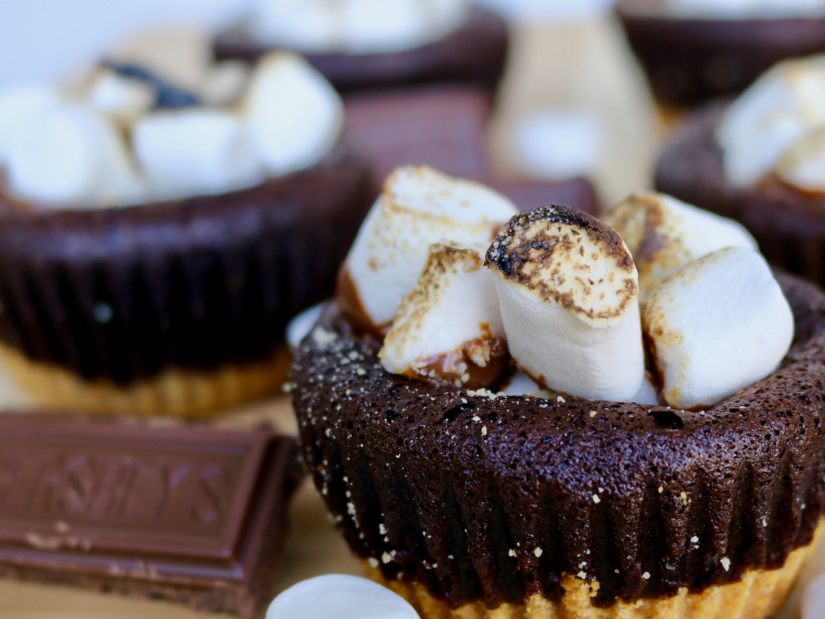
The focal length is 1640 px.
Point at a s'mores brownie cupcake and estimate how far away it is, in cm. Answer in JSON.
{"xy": [579, 424], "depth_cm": 19.0}
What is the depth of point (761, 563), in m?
0.204
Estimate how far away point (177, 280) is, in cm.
26.4
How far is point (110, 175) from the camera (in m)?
0.268
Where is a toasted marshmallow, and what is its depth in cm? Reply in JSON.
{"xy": [569, 304], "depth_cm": 18.5}
